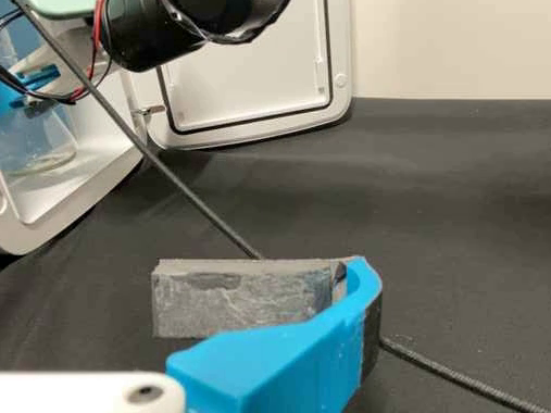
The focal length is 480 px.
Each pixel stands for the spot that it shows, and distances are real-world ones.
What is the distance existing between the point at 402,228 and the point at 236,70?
0.327 metres

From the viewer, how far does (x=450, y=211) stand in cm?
41.2

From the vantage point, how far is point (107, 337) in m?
0.321

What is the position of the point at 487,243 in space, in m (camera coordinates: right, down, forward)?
(0.160, 0.028, 0.362)

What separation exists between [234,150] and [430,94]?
30.5cm

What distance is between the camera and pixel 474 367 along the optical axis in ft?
0.850

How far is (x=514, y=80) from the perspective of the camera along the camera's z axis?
650mm

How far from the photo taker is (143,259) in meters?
0.404

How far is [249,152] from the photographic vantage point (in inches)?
23.62

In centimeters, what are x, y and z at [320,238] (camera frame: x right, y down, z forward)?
(3.7, 2.7, 39.8)

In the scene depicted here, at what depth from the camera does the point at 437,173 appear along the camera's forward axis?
0.482 meters

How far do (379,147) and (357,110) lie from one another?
0.154 meters

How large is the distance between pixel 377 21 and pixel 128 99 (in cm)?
35.9

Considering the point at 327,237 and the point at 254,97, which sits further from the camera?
the point at 254,97

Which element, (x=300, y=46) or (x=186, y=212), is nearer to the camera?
(x=186, y=212)

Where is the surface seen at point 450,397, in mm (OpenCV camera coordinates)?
(89, 97, 244)

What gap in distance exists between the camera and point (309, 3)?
60.1 cm

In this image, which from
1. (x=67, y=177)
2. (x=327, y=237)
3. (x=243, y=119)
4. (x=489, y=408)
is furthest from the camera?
(x=243, y=119)

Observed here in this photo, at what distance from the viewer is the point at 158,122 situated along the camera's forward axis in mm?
613

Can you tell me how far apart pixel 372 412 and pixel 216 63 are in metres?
0.474

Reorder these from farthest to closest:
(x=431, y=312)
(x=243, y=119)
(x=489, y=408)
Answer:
(x=243, y=119), (x=431, y=312), (x=489, y=408)

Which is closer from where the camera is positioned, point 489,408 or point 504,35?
point 489,408

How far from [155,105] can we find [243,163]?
0.444 ft
